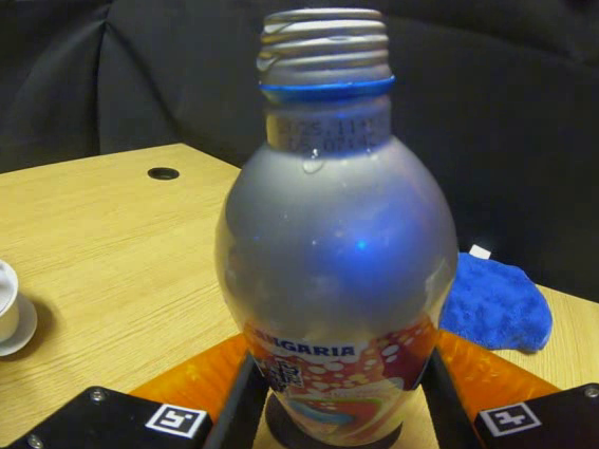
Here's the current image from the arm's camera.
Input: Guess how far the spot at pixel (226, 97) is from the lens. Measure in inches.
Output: 20.1 inches
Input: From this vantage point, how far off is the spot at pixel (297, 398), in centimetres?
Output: 10.2 centimetres
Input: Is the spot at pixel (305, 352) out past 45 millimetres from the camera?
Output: Yep
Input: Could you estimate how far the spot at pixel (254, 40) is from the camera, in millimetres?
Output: 443 millimetres
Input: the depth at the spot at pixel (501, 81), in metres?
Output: 0.287 metres
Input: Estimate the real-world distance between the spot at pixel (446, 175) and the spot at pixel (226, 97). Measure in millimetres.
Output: 371 millimetres
